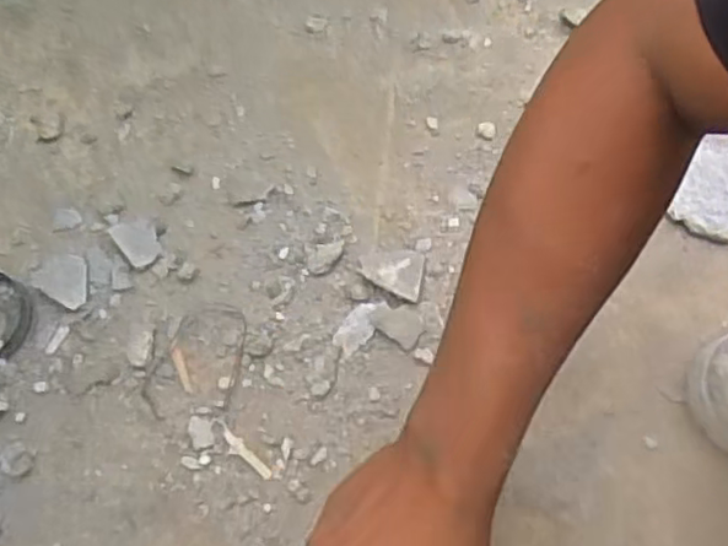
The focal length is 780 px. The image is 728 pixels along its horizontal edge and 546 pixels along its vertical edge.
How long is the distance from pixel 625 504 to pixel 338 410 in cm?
21.2

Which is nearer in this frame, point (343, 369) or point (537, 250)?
point (537, 250)

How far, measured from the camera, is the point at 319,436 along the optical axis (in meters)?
0.572

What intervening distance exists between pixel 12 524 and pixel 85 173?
0.966ft

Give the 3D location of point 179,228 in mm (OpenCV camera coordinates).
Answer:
(-150, -37, 671)

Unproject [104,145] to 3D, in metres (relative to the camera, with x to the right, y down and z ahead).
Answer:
(-0.227, -0.114, 0.723)

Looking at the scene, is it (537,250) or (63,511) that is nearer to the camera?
(537,250)

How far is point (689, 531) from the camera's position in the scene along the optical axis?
1.689 feet

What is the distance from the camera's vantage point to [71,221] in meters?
0.686

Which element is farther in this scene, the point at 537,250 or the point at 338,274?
the point at 338,274

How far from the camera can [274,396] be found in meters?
0.590

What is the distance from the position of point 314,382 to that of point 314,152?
0.715 feet

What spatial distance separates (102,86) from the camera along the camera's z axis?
76.7 cm

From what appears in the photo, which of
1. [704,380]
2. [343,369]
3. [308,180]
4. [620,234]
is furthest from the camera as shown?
[308,180]

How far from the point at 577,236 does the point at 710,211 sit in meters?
0.345

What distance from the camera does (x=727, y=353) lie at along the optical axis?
51.5cm

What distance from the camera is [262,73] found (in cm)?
74.1

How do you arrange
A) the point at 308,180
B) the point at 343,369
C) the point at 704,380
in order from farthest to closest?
the point at 308,180, the point at 343,369, the point at 704,380

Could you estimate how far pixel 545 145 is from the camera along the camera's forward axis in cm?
32.0

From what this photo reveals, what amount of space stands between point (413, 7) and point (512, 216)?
518 millimetres

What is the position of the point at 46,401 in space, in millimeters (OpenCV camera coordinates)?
(-231, 94, 609)

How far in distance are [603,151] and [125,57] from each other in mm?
594

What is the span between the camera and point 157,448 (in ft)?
1.918
